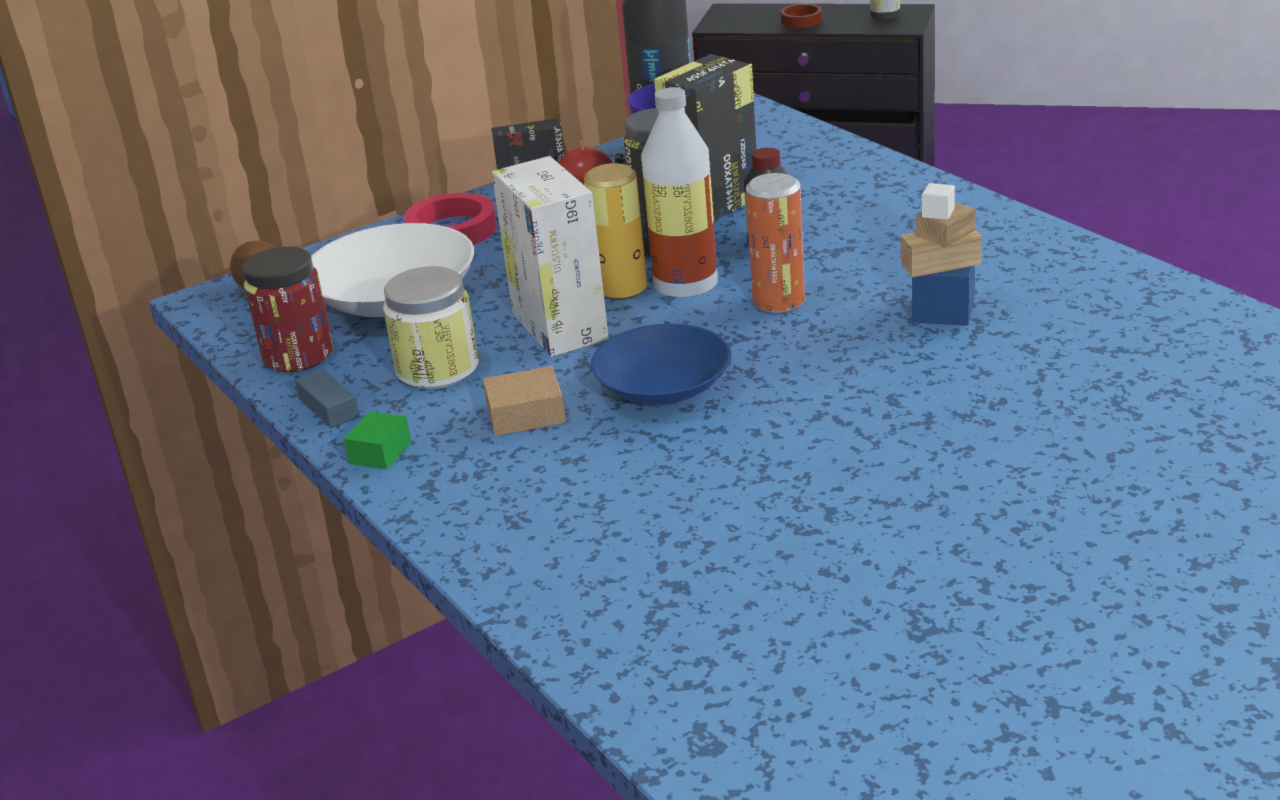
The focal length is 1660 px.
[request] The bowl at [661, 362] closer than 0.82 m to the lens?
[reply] No.
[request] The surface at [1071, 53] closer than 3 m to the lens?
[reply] No.
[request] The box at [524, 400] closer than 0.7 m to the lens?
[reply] No.
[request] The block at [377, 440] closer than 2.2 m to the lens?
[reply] Yes.
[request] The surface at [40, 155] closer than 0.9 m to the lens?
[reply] No.
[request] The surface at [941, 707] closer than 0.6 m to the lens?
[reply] No.
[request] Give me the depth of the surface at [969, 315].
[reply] Around 1.62 m.
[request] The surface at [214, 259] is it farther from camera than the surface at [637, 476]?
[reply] Yes.
